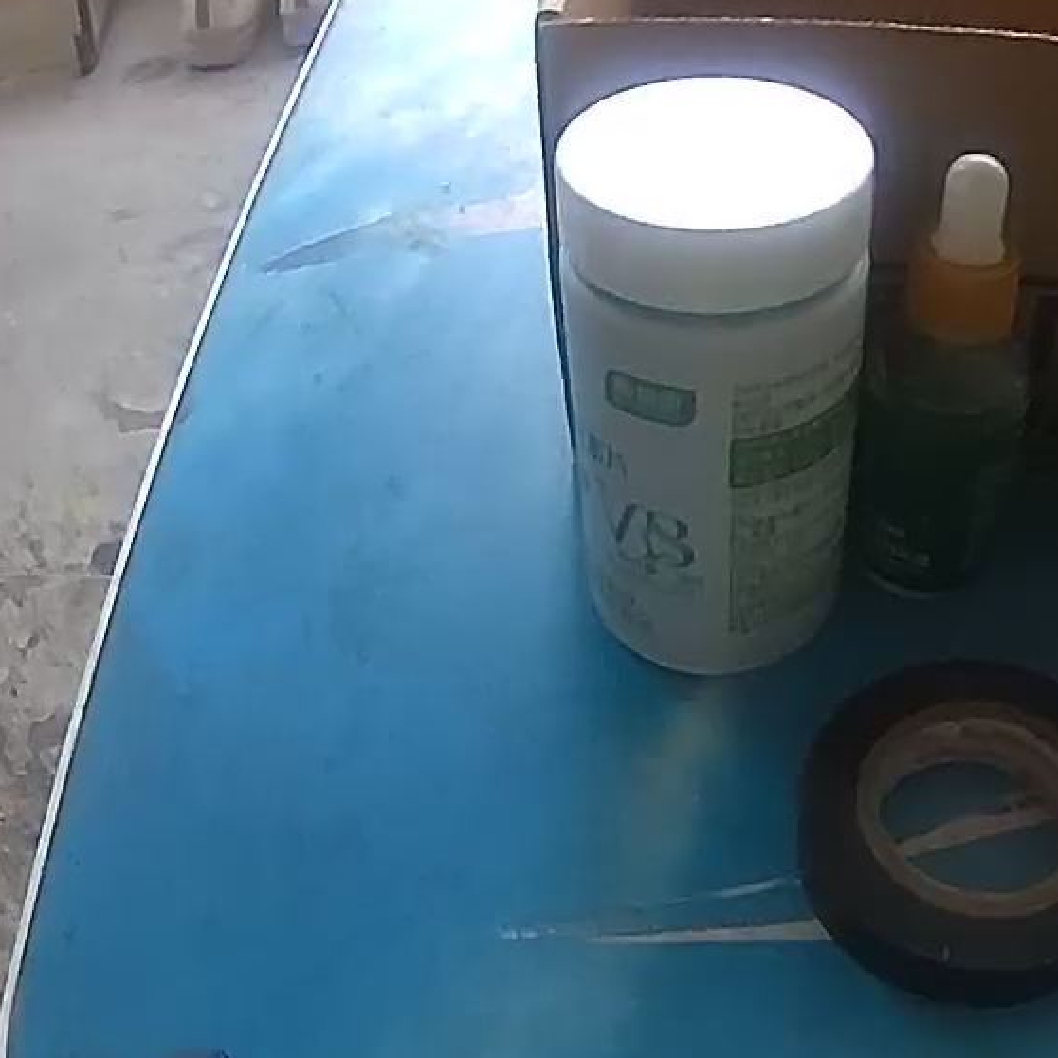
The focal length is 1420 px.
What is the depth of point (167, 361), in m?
1.120
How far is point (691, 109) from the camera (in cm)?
22.8
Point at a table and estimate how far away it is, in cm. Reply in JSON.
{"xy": [391, 882], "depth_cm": 26.0}
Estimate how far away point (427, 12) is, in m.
0.490
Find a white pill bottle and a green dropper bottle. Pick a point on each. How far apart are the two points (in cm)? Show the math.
White pill bottle: pixel (717, 389), depth ≈ 22.9 cm
Green dropper bottle: pixel (950, 389), depth ≈ 26.0 cm
Gap across the image ≈ 4.6 cm
Depth gap = 26.0 - 22.9 = 3.1 cm
Straight-line distance = √(gap across the image² + depth gap²) = √(4.6² + 3.1²) = 5.5 cm
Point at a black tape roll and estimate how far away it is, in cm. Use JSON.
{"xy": [969, 835], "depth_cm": 25.9}
